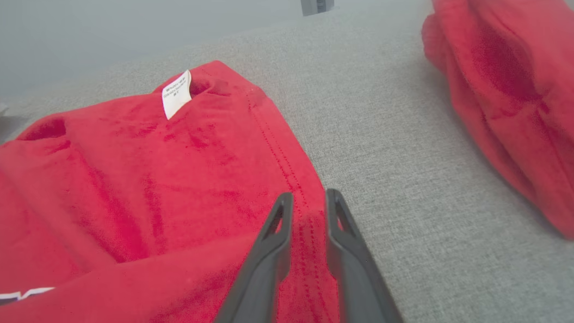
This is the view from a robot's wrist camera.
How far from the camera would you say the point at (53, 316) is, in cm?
10.4 centimeters
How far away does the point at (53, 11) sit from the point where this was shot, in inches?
19.7 inches
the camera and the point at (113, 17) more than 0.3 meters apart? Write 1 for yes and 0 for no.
1
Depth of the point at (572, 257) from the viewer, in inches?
4.1 inches
